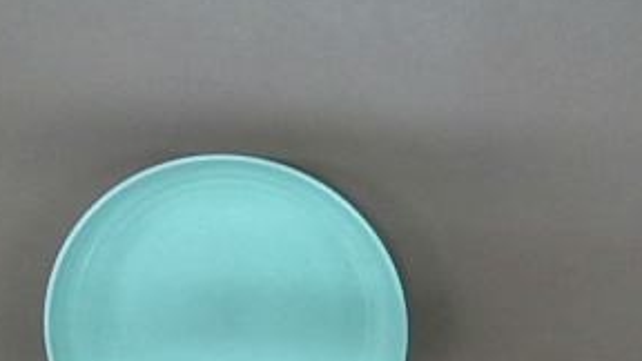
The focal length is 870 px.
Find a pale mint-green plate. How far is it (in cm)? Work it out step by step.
Position in the image: (228, 324)
Endpoints: (45, 327), (406, 327)
Apparent size = 406 − 45 = 361 px
True size ≈ 19.8 cm
Distance = focal length × true size / apparent size = 870 × 19.8 / 361 = 47.7 cm
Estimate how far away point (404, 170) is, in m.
0.476
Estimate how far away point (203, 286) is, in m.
0.488
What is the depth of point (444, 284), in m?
0.489
